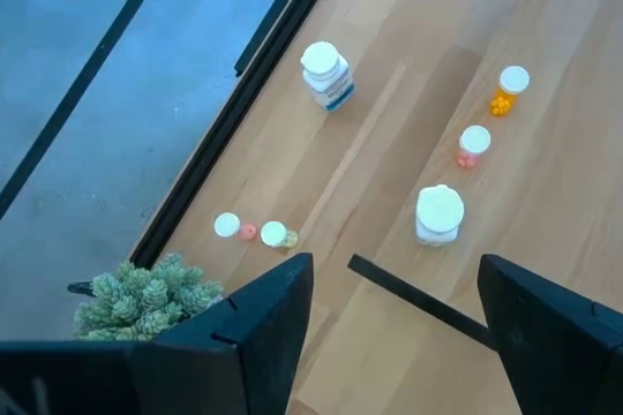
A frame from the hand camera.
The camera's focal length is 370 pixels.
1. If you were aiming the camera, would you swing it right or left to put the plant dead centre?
Left.
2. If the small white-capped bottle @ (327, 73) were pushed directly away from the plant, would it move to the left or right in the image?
Right.
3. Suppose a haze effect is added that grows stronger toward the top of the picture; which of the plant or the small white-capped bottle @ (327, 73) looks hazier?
The small white-capped bottle.
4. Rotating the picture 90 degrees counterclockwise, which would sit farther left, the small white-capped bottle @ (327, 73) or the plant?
The small white-capped bottle.
